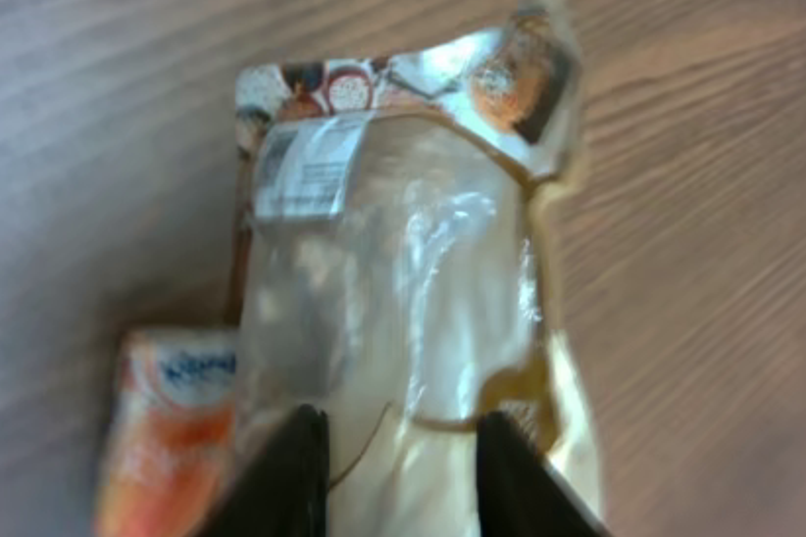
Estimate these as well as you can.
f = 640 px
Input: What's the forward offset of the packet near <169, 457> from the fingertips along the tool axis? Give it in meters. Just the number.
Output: 0.090
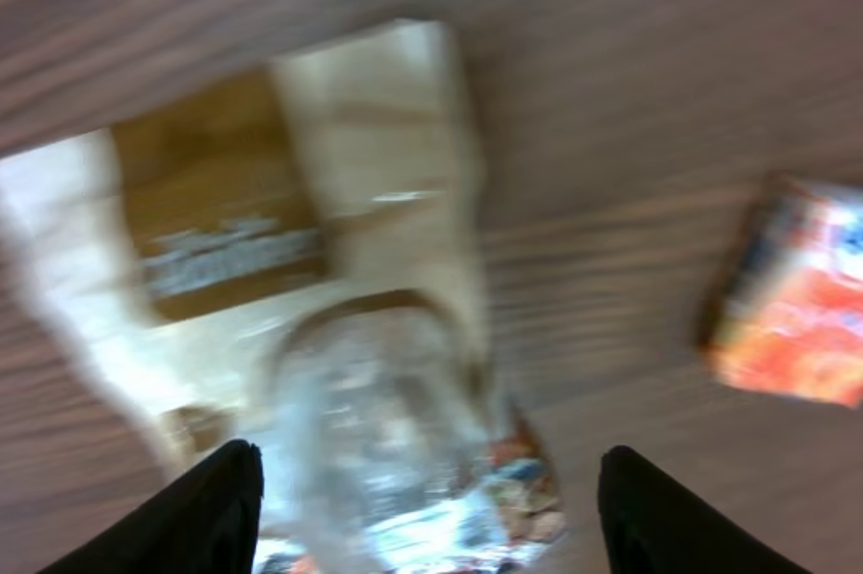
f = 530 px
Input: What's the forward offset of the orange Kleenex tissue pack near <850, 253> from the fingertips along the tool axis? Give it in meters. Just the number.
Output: 0.085
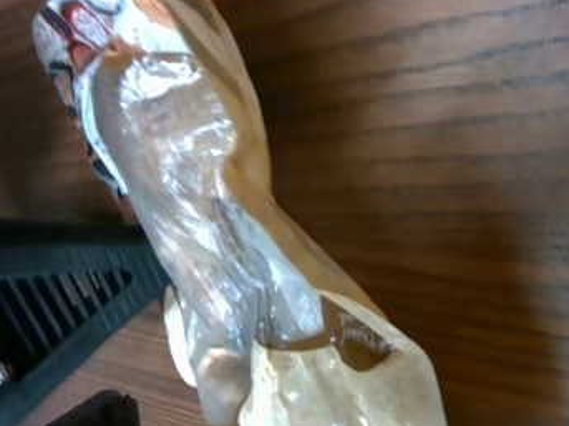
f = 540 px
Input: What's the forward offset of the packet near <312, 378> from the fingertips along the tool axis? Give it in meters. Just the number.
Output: 0.036
